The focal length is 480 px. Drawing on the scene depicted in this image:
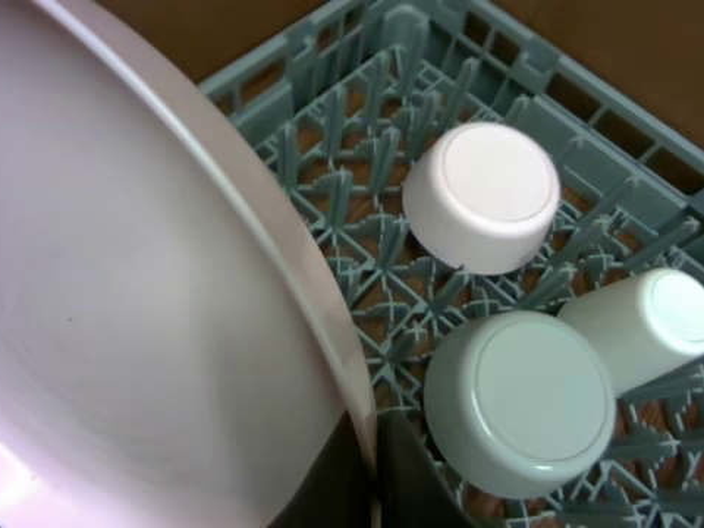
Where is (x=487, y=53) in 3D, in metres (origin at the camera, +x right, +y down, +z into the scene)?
(0.123, -0.191, 0.425)

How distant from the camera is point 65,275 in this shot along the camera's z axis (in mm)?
128

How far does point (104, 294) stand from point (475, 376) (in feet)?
0.68

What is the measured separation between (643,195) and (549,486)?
0.908ft

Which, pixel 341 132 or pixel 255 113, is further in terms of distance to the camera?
pixel 341 132

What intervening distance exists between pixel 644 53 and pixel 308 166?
0.924 feet

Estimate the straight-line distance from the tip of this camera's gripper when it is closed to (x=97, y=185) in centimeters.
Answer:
8.1

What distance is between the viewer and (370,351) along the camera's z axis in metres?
0.35

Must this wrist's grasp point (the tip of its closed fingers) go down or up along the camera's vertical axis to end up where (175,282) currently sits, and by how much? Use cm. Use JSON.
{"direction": "up", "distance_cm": 3.0}

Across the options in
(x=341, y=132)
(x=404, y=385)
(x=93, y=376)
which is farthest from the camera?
(x=341, y=132)

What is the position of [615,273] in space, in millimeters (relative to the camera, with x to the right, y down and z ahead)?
(230, 8, 405)

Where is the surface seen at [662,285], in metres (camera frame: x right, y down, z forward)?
(0.194, 0.013, 0.288)

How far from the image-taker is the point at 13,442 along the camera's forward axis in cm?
16.1

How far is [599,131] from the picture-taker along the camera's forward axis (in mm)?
411

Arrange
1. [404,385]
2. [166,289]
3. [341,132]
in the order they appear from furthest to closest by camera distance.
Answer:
[341,132], [404,385], [166,289]

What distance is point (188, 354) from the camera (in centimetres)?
12.7

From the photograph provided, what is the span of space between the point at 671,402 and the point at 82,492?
391 millimetres

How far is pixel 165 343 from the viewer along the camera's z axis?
0.421ft

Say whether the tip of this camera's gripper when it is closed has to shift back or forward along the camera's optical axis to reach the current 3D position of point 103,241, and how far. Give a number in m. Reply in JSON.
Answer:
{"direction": "forward", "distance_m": 0.022}

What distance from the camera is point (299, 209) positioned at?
403 millimetres

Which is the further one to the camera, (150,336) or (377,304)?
(377,304)

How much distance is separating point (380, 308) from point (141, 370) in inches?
9.64

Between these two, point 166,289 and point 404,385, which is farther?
point 404,385

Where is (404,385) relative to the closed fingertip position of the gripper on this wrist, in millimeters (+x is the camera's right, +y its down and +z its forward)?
(34, 53, 247)

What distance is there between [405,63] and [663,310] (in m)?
0.31

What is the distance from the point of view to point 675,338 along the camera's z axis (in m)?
0.28

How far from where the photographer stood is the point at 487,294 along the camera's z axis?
0.38 metres
